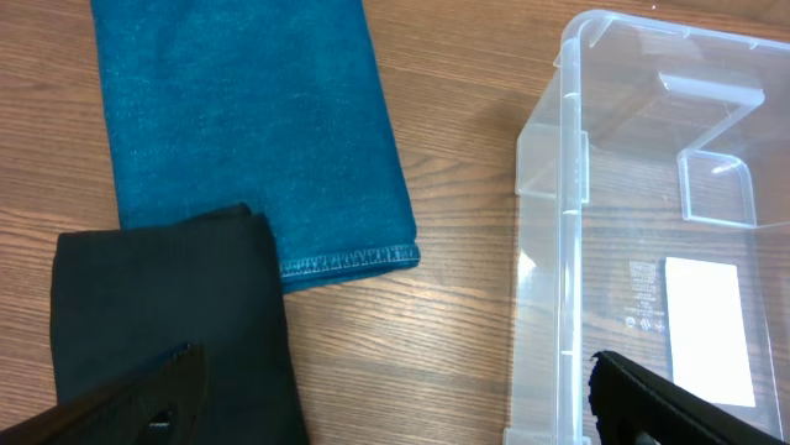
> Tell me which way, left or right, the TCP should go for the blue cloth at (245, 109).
Compared with the jaws, the blue cloth at (245, 109) is off to the left.
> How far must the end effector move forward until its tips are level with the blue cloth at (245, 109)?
Ignoring sideways offset, the blue cloth at (245, 109) is ahead of the fingertips along the tool axis by 26.0 centimetres.
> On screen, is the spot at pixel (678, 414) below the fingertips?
Yes.
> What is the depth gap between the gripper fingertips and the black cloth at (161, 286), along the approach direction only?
Measured along the approach axis, the fingertips are short of the black cloth at (161, 286) by 14.2 centimetres.
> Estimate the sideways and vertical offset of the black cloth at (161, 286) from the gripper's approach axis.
Aligning the claw with the black cloth at (161, 286) in the gripper frame takes 15.2 centimetres to the left and 7.7 centimetres down.
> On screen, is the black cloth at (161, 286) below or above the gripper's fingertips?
The black cloth at (161, 286) appears above the gripper's fingertips in the image.
